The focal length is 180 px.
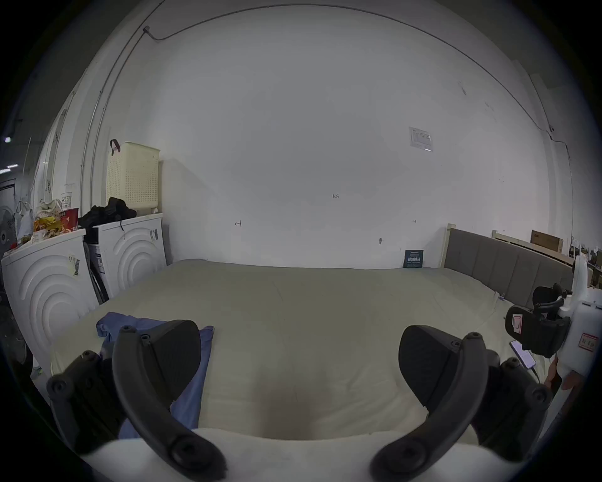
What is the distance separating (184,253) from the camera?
3.965ft

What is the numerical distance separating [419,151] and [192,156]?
1681mm

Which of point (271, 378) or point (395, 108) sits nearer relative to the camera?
point (271, 378)

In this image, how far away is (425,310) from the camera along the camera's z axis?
59.6 centimetres

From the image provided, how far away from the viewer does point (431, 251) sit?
45.96 inches

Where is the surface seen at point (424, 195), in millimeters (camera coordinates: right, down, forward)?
(908, -345, 1088)

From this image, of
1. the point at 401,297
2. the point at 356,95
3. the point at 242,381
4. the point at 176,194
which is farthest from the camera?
the point at 176,194

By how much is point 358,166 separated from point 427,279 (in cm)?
84.4

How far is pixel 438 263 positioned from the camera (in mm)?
1177

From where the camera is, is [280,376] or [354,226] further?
[354,226]

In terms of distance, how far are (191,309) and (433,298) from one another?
3.496ft

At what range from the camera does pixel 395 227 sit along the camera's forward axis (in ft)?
3.745

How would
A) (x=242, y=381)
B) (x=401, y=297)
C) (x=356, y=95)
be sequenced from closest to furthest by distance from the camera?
(x=242, y=381), (x=401, y=297), (x=356, y=95)

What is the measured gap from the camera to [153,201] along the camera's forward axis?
1.000 metres

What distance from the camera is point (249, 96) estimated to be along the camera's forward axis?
0.970 metres

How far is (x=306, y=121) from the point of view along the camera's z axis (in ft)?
3.324

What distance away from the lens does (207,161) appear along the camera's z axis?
1.073 m

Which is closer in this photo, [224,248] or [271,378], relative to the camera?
[271,378]

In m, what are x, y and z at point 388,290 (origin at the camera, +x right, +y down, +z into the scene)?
(0.437, 0.245, 0.811)

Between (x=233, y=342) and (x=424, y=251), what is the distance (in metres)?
1.377

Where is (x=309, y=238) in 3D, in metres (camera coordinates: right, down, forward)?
(0.054, -0.019, 1.165)

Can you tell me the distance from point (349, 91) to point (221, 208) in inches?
49.29

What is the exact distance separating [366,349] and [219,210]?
1.163m
